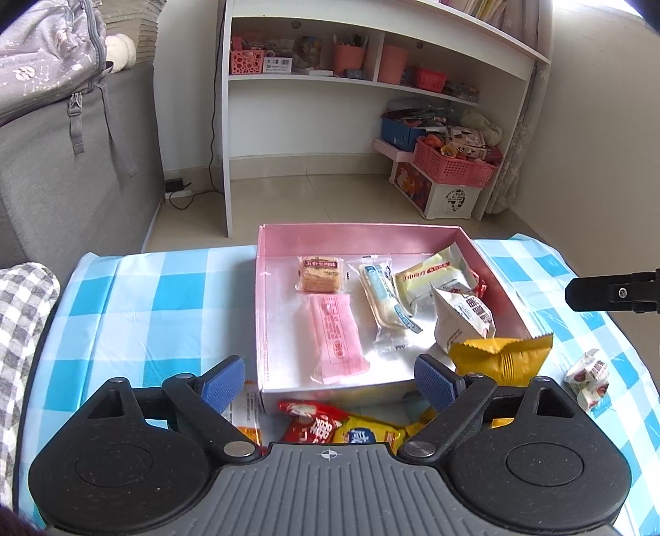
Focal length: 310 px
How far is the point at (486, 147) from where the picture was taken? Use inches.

37.0

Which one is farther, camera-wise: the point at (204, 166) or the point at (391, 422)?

point at (204, 166)

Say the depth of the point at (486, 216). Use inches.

46.5

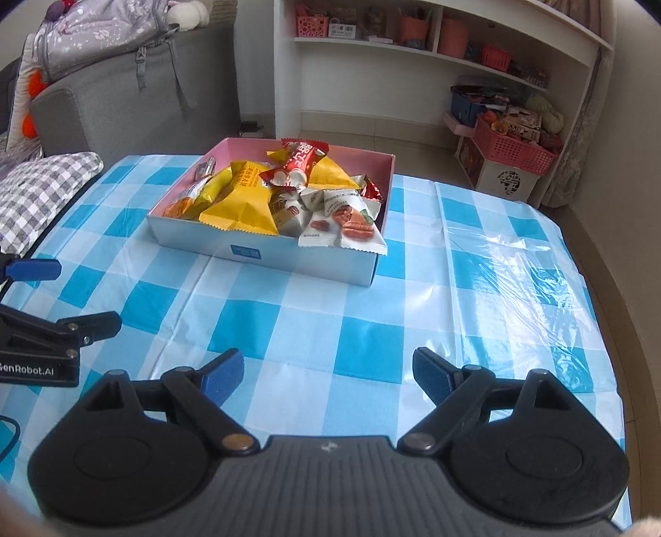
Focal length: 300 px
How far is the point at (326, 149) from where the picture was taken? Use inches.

11.5

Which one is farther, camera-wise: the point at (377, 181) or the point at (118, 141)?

point at (118, 141)

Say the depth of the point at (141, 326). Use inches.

10.1

